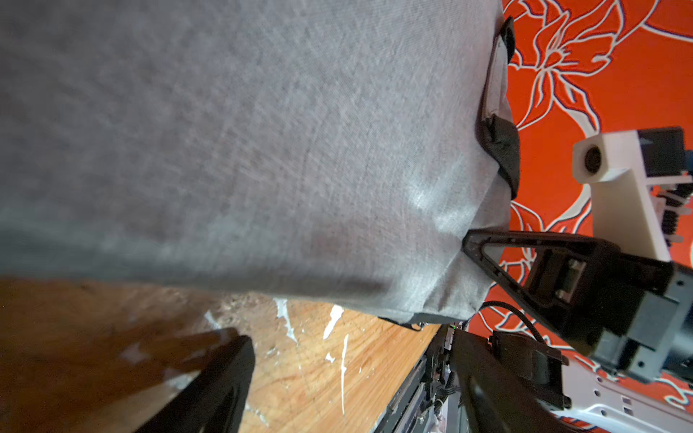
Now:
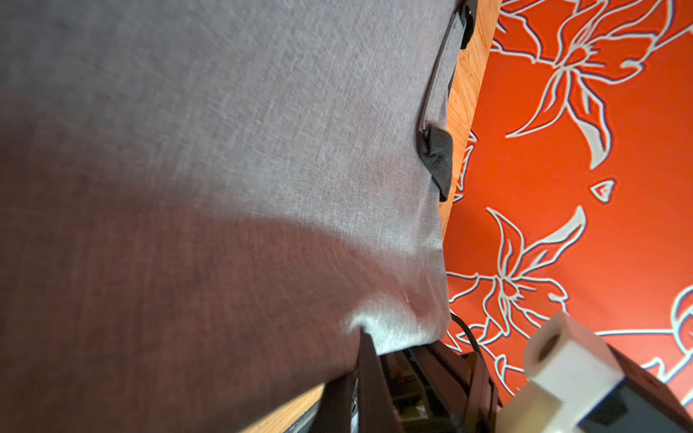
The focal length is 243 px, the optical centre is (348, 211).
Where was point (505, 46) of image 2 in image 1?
hidden
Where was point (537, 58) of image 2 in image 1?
[520, 65]
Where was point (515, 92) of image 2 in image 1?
[507, 95]
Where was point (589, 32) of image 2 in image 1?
[559, 39]
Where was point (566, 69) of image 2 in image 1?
[547, 70]
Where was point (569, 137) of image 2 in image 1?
[562, 125]
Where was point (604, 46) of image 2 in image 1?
[574, 48]
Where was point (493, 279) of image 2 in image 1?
[520, 263]
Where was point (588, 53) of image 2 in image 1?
[562, 55]
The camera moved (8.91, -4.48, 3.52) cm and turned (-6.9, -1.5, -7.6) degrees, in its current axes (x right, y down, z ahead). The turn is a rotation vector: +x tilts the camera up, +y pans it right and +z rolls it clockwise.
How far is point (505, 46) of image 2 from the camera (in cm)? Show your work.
Match in image 1: hidden, so can't triangulate
Depth ≈ 56.8 cm
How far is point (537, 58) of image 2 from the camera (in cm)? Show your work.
Match in image 1: (520, 65)
Lens distortion: small, but non-square pixels can throw off triangulation
Depth ≈ 53.4 cm
